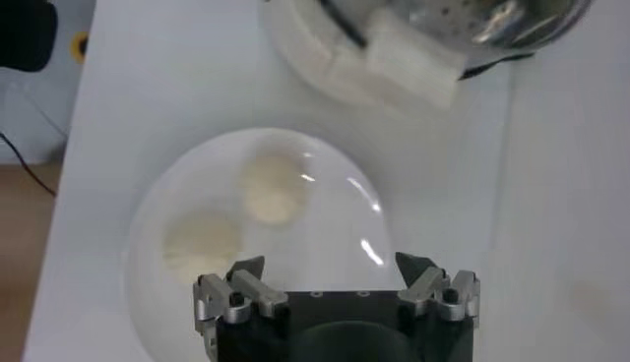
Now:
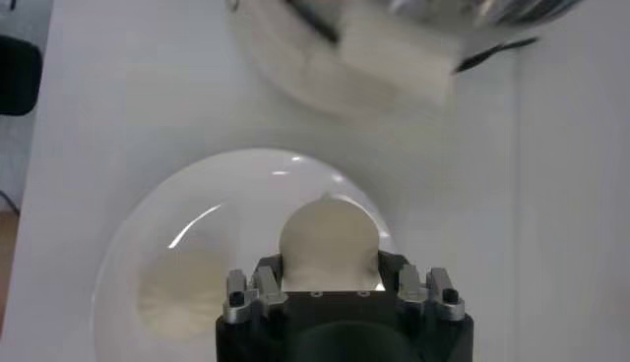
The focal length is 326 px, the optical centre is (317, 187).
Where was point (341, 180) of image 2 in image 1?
[349, 165]
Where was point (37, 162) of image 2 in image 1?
[82, 122]
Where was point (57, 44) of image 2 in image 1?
[105, 16]
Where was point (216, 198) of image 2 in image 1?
[237, 169]
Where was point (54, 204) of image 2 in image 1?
[94, 161]
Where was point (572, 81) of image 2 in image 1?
[562, 95]
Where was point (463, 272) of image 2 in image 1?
[445, 257]
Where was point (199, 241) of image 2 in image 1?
[219, 206]
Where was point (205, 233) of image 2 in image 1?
[224, 200]
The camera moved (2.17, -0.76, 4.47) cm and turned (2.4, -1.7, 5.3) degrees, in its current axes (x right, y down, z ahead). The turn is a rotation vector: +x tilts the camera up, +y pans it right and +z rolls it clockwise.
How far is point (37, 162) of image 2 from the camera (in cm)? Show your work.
Match in image 1: (82, 122)
Lens distortion: small
With the camera's turn undone = (82, 122) rotated by (-2.4, 1.7, -5.3) degrees = (94, 158)
Parallax in x = 94 − 37 = 57 px
Pixels from centre = 94 − 317 = -223 px
Depth = (focal length × move right − pixels from centre × move ahead) ÷ parallax = (326 × 2.17 − (-223) × 4.47) ÷ 57 = (707.42 − (-996.81)) ÷ 57 = 1704.23 ÷ 57 = 29.9 cm
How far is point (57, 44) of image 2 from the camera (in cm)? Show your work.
Match in image 1: (105, 16)
Lens distortion: small
With the camera's turn undone = (105, 16) rotated by (-2.4, 1.7, -5.3) degrees = (109, 55)
Parallax in x = 109 − 57 = 52 px
Pixels from centre = 109 − 317 = -208 px
Depth = (focal length × move right − pixels from centre × move ahead) ÷ parallax = (326 × 2.17 − (-208) × 4.47) ÷ 52 = (707.42 − (-929.76)) ÷ 52 = 1637.18 ÷ 52 = 31.5 cm
